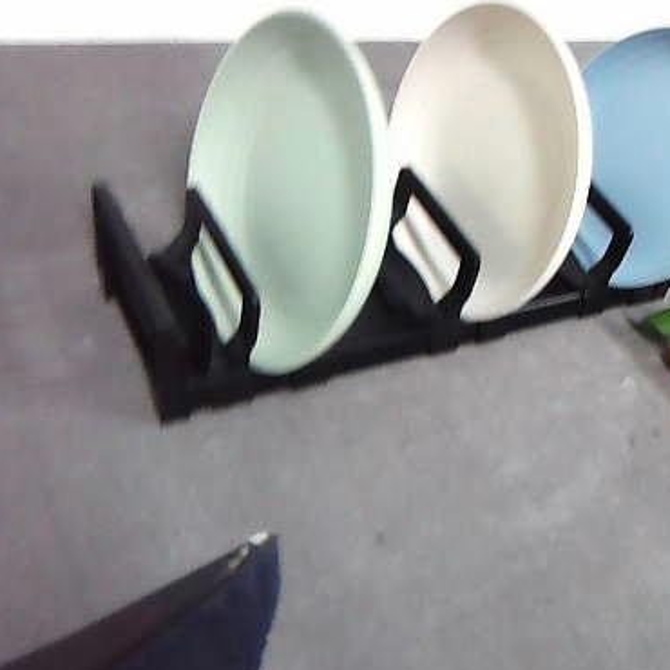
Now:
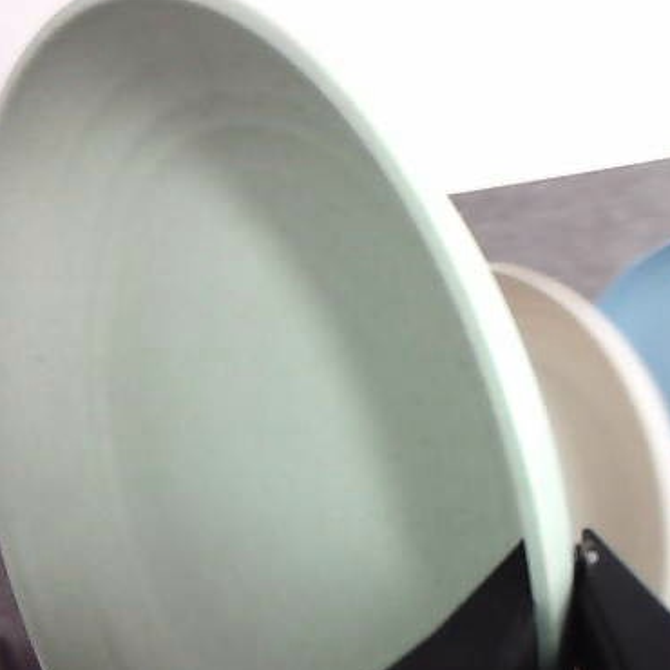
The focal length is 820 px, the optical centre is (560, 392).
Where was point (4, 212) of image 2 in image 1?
out of view
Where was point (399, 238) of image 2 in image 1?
out of view
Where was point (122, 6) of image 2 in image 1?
out of view
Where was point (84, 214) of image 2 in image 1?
out of view
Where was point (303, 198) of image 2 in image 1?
out of view
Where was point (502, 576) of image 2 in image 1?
on the gripper
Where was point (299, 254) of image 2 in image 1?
out of view
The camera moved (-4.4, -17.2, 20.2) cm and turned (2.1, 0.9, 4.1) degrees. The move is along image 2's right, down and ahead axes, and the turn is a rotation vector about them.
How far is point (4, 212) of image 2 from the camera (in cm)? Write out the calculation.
Same point in image 1: out of view, so can't triangulate
Estimated depth ≈ 18.7 cm
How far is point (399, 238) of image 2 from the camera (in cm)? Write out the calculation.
Same point in image 1: out of view, so can't triangulate
Estimated depth ≈ 14.0 cm
